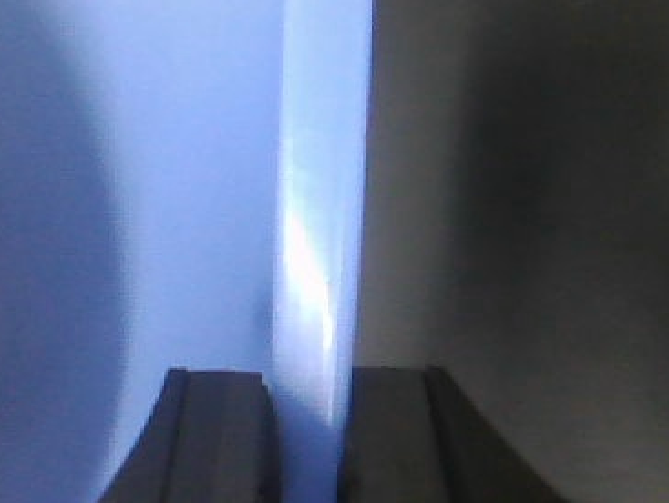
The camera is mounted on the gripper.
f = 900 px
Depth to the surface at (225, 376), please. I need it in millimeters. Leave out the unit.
105
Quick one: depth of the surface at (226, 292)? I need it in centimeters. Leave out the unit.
18.3
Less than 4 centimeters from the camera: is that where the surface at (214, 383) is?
no
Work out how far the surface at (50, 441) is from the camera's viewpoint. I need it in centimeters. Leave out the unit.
19.0
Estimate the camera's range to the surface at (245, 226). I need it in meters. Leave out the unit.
0.183
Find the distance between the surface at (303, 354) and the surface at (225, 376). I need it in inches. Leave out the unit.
0.4
